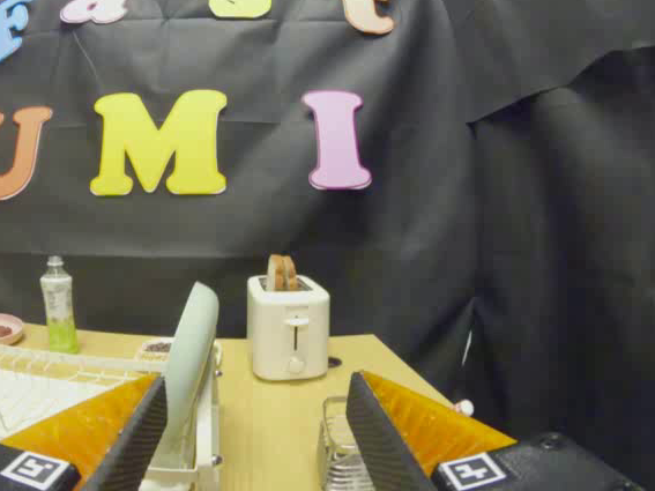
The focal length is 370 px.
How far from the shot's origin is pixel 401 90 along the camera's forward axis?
1.013m

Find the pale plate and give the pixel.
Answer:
(191, 363)

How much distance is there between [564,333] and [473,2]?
1114 millimetres

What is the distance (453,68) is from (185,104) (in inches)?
33.90

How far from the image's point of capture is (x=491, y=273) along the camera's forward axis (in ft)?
3.165

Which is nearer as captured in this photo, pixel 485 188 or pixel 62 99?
pixel 62 99

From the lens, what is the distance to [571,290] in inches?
26.04

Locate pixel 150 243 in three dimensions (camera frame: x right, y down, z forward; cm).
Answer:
(-42.8, -0.4, 83.5)

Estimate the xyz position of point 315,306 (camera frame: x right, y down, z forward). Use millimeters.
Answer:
(-16, 107, 561)

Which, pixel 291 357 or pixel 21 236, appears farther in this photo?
pixel 21 236

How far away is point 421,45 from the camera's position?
1037 millimetres

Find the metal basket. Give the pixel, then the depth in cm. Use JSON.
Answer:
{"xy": [340, 465], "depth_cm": 26.2}

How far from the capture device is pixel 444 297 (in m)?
1.022

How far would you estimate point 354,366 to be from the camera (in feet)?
2.082

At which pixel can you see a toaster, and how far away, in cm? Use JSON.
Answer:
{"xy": [288, 327], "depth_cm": 55.0}

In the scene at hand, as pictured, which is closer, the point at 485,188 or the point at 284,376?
the point at 284,376

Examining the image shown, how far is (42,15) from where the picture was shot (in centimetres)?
66.0

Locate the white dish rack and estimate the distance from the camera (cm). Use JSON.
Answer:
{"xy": [10, 391], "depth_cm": 32.4}

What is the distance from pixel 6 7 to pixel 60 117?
0.595 metres

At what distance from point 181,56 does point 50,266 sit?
0.735 meters

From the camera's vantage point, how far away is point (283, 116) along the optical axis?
3.071 feet
